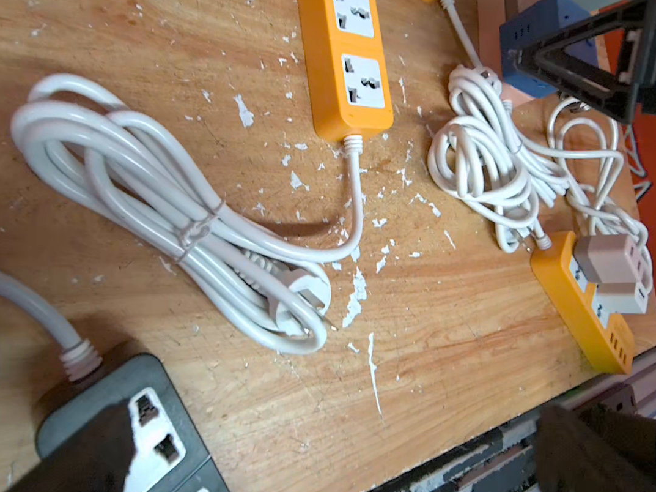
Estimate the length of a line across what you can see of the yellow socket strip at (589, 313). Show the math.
Physical size ≈ 15.0 cm
Edges: (551, 247), (624, 373)
Apparent size = √((624 − 551)² + (373 − 247)²) = 146 px
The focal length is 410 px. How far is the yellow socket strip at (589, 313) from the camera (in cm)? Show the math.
Depth = focal length × physical size / apparent size = 410 × 15.0 / 146 = 42.1 cm
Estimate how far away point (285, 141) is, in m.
0.269
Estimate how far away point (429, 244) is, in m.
0.330
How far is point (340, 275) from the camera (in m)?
0.275
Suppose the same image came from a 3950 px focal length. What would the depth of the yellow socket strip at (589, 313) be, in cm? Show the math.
Depth = focal length × physical size / apparent size = 3950 × 15.0 / 146 = 405.8 cm
